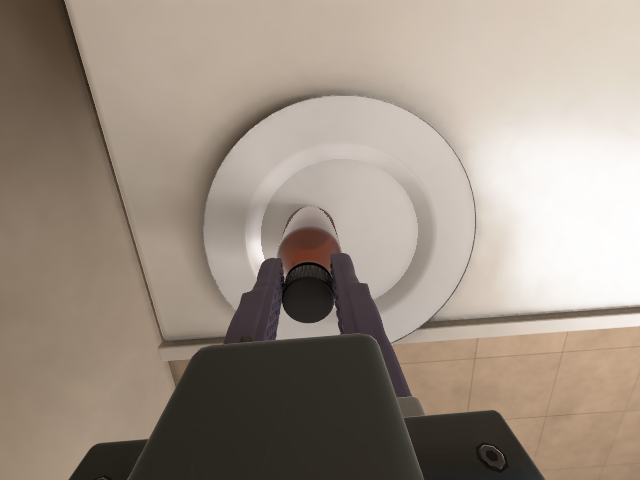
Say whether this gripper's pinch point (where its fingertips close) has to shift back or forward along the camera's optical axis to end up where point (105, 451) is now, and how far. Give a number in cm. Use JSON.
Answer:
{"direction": "back", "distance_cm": 11.3}

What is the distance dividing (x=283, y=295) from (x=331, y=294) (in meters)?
0.025

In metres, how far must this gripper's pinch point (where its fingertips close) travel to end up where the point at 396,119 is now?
0.158

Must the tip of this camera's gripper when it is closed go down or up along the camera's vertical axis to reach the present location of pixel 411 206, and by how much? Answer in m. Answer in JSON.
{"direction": "up", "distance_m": 0.049}

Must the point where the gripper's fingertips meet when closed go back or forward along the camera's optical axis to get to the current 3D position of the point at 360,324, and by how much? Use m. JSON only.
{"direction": "back", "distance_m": 0.067}

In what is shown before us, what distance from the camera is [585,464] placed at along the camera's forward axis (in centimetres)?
177.5

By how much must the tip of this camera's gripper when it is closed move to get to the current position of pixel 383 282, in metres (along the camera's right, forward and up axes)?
(0.075, 0.140, -0.029)

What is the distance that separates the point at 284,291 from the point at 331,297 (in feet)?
0.081

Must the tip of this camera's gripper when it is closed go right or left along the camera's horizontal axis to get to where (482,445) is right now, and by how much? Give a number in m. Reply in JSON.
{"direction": "right", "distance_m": 0.036}

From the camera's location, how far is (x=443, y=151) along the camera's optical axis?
253mm

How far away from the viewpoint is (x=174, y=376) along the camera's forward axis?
1.466 m

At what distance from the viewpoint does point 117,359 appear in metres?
1.090

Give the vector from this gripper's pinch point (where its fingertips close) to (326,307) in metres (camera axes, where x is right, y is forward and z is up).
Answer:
(0.011, -0.016, -0.019)

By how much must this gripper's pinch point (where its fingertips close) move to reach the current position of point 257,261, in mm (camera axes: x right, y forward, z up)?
(-55, 123, -5)

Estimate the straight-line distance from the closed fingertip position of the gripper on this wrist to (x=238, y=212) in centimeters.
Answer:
12.8

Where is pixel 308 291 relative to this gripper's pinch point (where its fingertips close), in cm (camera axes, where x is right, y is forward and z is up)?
(0.2, -1.9, -1.0)

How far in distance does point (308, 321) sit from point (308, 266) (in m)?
0.029

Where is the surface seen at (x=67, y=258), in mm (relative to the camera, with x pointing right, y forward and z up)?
(-791, 905, -58)

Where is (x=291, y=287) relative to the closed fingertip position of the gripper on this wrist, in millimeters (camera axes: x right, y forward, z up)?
(-7, -20, -8)

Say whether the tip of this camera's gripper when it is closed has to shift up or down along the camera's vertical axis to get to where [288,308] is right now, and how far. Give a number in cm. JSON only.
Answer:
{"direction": "down", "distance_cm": 1.9}
